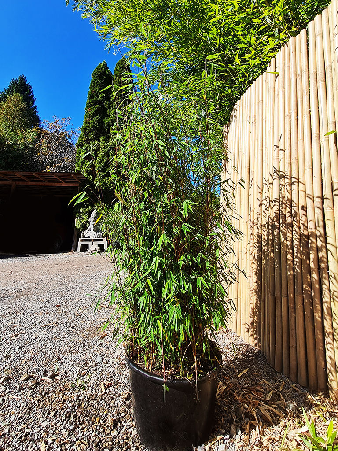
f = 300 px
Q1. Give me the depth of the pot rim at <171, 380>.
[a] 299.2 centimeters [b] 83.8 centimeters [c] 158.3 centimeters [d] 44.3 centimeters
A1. c

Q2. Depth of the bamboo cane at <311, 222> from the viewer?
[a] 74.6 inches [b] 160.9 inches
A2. a

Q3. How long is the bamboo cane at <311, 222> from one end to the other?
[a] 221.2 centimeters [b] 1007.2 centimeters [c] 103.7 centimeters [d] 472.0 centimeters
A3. a

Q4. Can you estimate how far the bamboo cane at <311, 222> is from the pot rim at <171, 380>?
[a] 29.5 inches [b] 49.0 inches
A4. b

